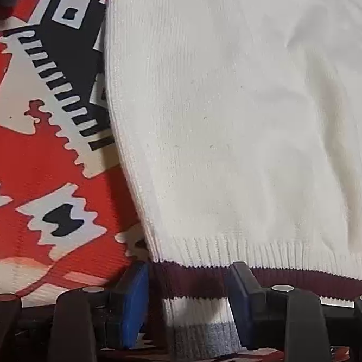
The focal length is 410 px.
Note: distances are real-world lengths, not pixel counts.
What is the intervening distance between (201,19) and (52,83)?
0.119 m

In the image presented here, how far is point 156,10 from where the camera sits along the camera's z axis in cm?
23.5

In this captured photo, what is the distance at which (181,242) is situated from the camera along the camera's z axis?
0.588 ft

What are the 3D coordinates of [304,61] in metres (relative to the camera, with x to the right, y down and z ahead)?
(0.099, -0.096, 0.303)

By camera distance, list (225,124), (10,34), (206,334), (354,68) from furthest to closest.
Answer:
(354,68), (225,124), (10,34), (206,334)

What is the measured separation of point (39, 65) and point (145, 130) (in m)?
0.062

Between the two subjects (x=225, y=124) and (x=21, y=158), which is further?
(x=225, y=124)

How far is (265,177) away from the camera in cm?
22.6

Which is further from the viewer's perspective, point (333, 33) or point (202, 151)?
point (333, 33)

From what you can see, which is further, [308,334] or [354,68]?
[354,68]

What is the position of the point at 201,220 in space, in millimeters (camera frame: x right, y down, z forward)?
(10, 18, 191)

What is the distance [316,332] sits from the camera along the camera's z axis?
0.079m

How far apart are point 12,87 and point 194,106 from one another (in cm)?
9.8

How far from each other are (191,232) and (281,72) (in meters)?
0.154

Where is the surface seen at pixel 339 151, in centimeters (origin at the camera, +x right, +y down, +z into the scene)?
(11.5, -2.1, 27.6)

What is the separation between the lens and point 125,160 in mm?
182

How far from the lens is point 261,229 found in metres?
0.207

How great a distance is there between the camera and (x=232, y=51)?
0.256 metres

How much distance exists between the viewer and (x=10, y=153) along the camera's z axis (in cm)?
16.0

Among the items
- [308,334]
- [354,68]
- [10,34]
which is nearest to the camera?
[308,334]

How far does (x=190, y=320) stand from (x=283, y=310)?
0.226 ft

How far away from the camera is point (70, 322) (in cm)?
8.5

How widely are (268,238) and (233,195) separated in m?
0.029
